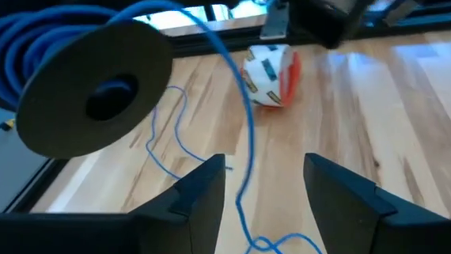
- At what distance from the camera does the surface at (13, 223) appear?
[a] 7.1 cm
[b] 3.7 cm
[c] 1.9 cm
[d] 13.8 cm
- b
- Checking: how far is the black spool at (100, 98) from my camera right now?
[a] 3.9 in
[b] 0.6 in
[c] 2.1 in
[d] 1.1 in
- a
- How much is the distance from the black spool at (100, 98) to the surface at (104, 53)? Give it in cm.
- 1.8 cm
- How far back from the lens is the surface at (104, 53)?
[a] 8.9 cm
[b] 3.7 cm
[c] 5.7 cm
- a
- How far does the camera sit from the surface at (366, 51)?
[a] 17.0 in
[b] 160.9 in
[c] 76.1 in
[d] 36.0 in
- a
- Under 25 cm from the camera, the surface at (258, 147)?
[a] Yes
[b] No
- b
